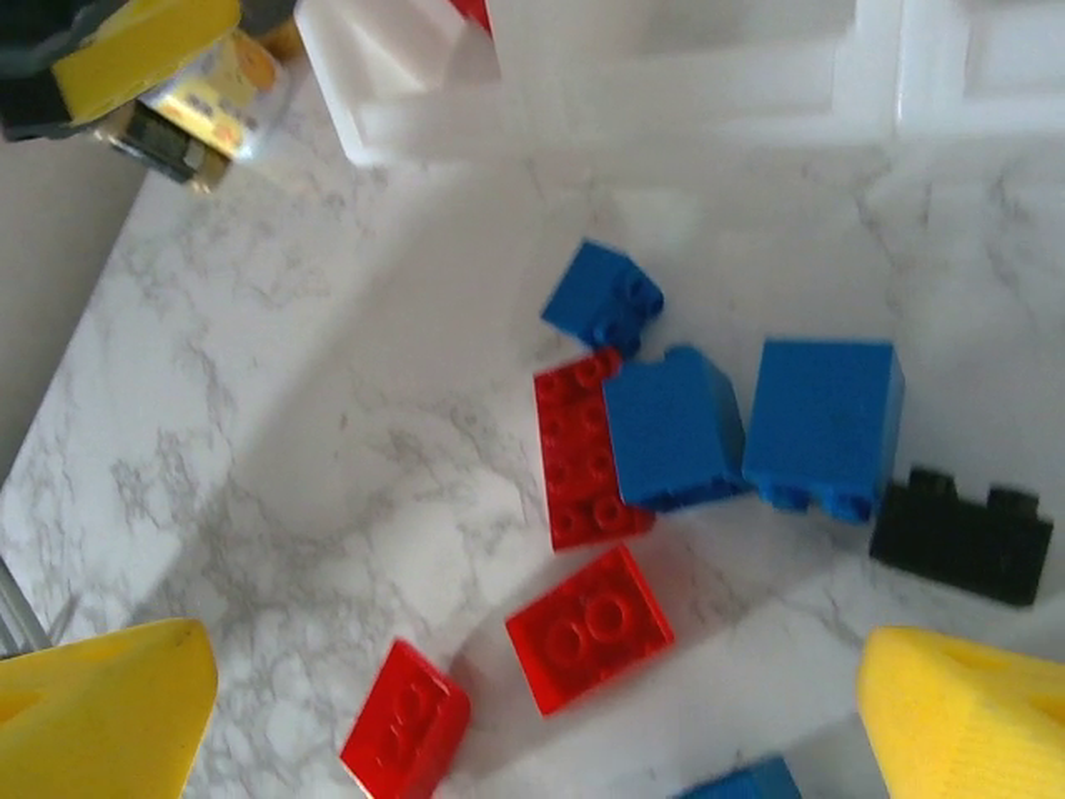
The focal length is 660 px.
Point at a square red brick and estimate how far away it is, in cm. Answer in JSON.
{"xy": [593, 625], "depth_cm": 19.5}
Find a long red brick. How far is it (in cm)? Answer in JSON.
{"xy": [583, 450], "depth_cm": 21.4}
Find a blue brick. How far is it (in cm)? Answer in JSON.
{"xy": [674, 435], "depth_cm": 18.5}
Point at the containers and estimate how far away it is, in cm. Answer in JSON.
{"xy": [666, 74], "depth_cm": 20.6}
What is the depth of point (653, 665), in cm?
20.2
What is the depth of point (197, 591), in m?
0.342
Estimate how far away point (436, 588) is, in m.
0.256
